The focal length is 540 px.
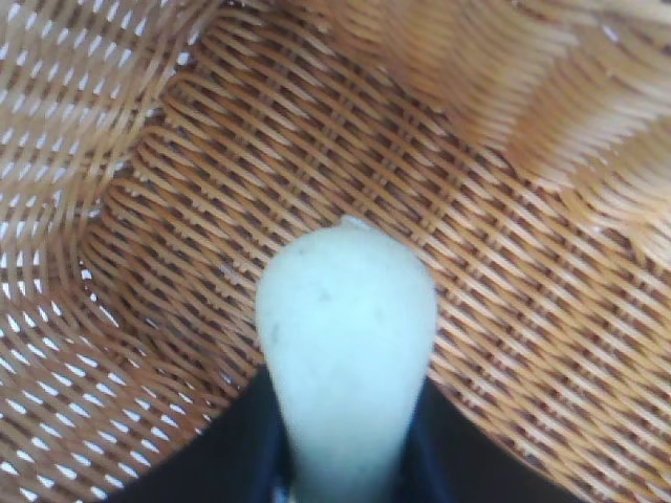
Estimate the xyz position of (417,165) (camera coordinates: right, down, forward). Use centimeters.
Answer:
(2.8, -2.6, 17.2)

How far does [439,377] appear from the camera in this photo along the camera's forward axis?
4.14 inches

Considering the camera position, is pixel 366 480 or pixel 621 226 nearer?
pixel 366 480

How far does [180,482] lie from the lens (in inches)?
2.78

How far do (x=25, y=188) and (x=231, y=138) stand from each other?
65 millimetres

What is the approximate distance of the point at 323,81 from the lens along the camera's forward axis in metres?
0.17

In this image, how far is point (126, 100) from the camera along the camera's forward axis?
0.568 feet

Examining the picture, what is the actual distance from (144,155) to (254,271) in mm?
56

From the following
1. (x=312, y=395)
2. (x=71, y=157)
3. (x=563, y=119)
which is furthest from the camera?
(x=71, y=157)

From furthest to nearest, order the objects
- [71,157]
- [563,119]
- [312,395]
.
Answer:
[71,157], [563,119], [312,395]

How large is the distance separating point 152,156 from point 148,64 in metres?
0.03

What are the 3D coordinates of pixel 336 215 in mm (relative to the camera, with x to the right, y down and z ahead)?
(1, -10, 176)

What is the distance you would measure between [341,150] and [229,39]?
52mm

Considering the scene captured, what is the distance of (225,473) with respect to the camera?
0.235 feet

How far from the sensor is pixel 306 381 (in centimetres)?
8.0

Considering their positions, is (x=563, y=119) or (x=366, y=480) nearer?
(x=366, y=480)

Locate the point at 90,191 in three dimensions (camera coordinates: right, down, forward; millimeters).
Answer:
(-83, -19, 184)

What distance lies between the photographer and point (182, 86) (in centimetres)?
17.9

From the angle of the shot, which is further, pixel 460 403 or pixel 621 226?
pixel 621 226

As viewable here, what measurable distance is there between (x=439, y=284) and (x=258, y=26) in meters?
0.10

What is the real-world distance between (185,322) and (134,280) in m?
0.02

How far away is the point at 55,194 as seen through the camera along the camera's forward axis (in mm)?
175

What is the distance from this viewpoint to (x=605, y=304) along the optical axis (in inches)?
6.63
